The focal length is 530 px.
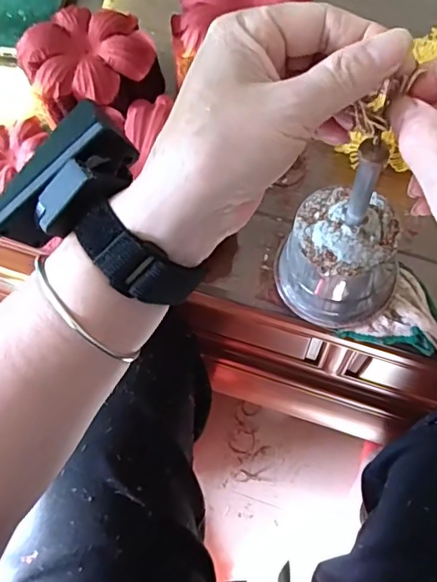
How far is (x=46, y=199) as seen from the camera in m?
0.233

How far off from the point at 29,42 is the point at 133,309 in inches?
11.42

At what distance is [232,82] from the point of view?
8.40 inches

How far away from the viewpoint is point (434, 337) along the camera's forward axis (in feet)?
1.160

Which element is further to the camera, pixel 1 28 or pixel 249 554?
pixel 249 554

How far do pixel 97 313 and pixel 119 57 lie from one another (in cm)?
27.2

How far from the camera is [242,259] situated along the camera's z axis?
1.499 feet

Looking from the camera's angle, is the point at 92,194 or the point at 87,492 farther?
the point at 87,492

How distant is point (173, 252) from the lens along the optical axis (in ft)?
0.751

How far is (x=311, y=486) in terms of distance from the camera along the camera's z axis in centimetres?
82.2

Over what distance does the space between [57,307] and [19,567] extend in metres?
0.281

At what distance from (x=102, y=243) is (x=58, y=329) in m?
0.044

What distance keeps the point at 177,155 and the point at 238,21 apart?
66 millimetres

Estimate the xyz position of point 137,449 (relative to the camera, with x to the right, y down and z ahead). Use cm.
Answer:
(-6.4, 12.5, 41.7)

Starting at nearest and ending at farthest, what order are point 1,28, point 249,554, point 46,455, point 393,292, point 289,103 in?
point 289,103, point 46,455, point 393,292, point 1,28, point 249,554

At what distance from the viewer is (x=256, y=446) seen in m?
0.859

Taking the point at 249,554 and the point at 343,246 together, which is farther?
the point at 249,554

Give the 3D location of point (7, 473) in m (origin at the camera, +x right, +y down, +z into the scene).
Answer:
(-0.103, 0.089, 0.261)

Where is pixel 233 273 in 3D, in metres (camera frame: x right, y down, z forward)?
(0.013, -0.015, 0.460)

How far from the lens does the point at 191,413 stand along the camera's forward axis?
468 mm

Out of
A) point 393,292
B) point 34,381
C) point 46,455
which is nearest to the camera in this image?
point 34,381

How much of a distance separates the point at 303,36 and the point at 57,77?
0.255 m

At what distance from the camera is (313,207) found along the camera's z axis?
0.345 metres
